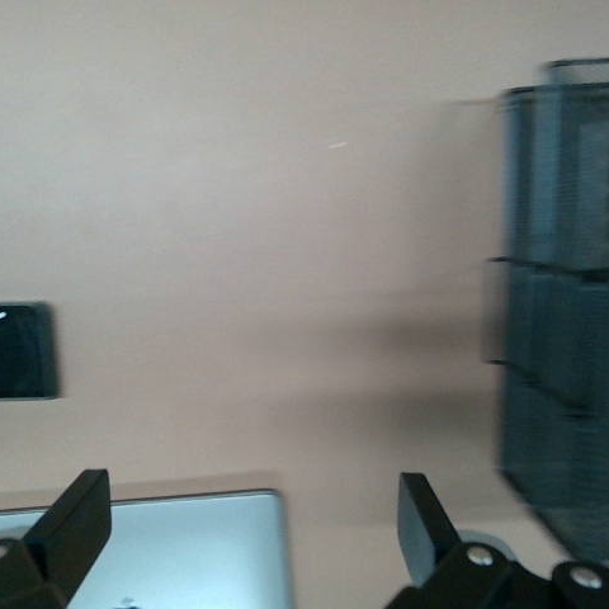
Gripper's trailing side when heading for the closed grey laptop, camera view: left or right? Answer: right
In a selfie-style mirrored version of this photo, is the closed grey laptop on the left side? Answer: no
